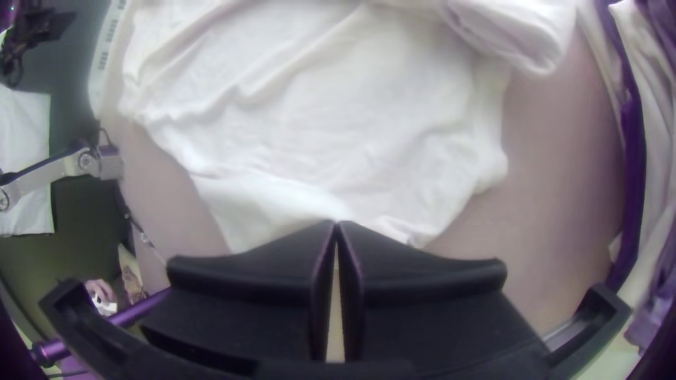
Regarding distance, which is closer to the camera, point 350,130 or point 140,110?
point 350,130

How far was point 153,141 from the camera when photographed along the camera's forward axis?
30.1 centimetres

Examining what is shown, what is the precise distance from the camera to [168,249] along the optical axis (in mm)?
322

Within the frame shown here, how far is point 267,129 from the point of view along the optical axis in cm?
21.2

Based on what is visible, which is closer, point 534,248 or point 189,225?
point 534,248

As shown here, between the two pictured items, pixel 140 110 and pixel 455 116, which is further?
pixel 140 110

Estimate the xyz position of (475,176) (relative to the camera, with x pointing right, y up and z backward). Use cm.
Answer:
(9.2, -1.1, -14.5)

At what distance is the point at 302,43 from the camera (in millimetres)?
183

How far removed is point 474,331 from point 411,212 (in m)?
0.131

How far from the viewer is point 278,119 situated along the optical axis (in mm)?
205

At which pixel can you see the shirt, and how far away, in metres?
(338,127), 0.187 metres

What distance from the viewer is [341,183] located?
0.190 m

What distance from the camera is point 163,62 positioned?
10.80 inches

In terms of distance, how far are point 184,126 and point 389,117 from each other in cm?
24.7

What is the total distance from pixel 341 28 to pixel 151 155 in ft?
1.147

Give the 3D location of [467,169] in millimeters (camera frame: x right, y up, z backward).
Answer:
(88, -5, -148)

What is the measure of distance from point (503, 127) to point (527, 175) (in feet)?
0.134

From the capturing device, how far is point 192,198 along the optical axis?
0.269 metres
